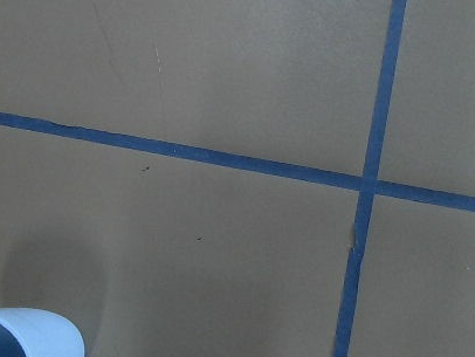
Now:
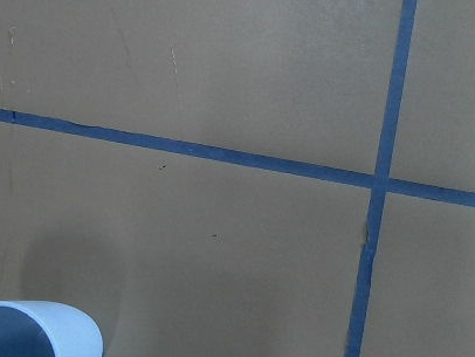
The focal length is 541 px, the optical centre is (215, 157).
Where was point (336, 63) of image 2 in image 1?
[324, 62]
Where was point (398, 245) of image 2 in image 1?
[386, 249]
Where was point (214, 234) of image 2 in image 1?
[199, 238]
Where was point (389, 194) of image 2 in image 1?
[377, 197]
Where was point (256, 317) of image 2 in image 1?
[241, 323]
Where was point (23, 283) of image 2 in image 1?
[4, 288]
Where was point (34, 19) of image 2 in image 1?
[15, 16]
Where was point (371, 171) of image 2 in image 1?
[359, 173]
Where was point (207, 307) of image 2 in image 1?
[191, 312]
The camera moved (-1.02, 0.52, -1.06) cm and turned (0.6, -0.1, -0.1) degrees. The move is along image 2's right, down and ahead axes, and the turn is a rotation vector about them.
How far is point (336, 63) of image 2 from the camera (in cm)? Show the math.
Match in image 1: (324, 62)
Lens distortion: small
Without the rotation = (324, 62) rotated by (-0.6, 0.1, 0.1) degrees = (325, 68)
Disparity in x = 325 − 336 = -11 px
Pixels from centre = 325 − 215 = 110 px
Depth = (focal length × move right − pixels from centre × move ahead) ÷ disparity = (541 × (-1.02) − 110 × (-1.06)) ÷ (-11) = (-551.82 − (-116.6)) ÷ (-11) = -435.22 ÷ (-11) = 39.6 cm
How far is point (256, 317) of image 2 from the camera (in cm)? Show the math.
Match in image 1: (241, 323)
Lens distortion: small
Without the rotation = (241, 323) rotated by (-0.6, 0.1, 0.1) degrees = (242, 329)
Disparity in x = 242 − 256 = -14 px
Pixels from centre = 242 − 215 = 27 px
Depth = (focal length × move right − pixels from centre × move ahead) ÷ disparity = (541 × (-1.02) − 27 × (-1.06)) ÷ (-14) = (-551.82 − (-28.62)) ÷ (-14) = -523.2 ÷ (-14) = 37.4 cm
